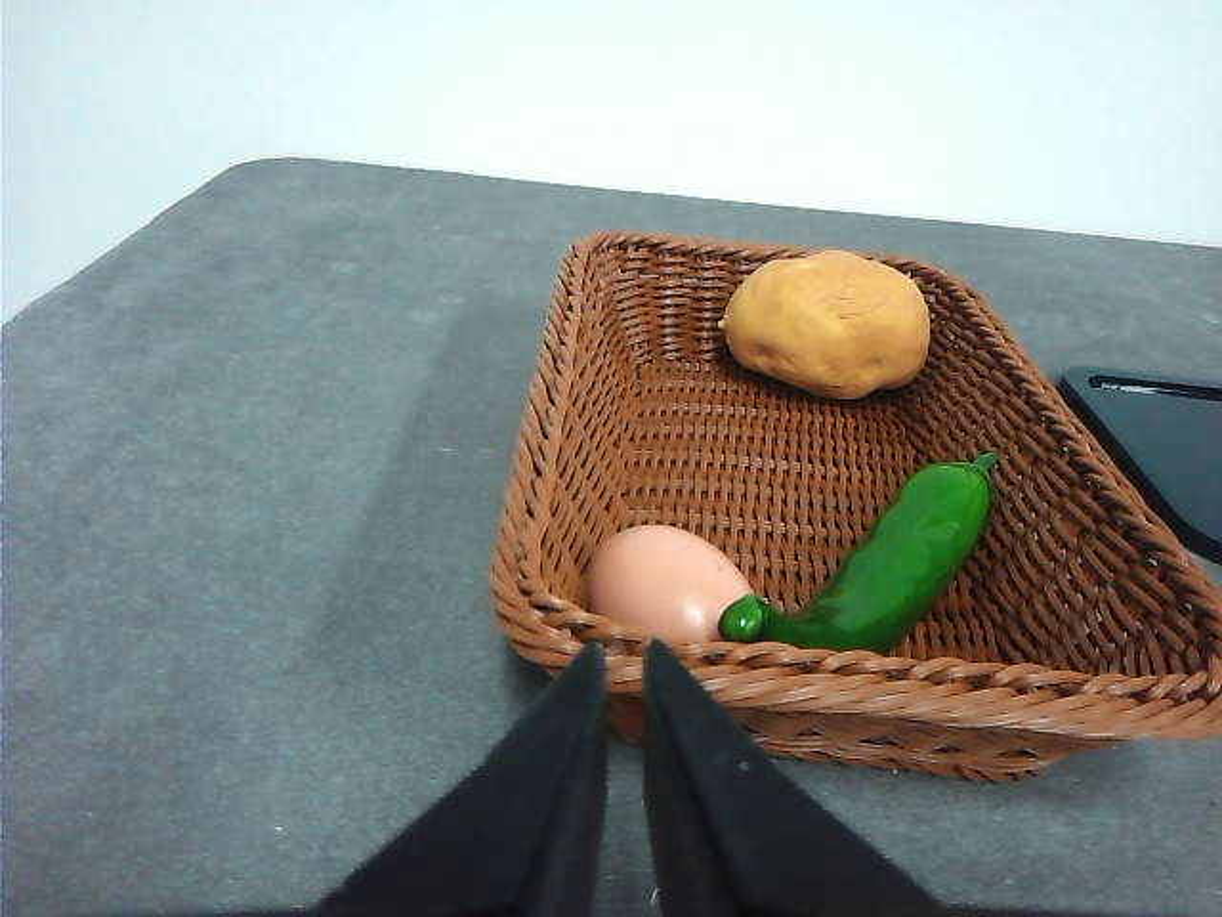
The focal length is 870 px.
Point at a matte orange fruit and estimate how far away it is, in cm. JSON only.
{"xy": [825, 321], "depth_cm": 37.9}
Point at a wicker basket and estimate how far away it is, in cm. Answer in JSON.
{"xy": [575, 409], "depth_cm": 30.6}
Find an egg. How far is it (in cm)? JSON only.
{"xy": [667, 583], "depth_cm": 24.4}
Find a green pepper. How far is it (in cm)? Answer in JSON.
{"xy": [888, 562], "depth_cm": 27.9}
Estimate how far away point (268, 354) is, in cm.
42.7
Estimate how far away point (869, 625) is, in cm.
25.8
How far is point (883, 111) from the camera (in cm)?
69.3
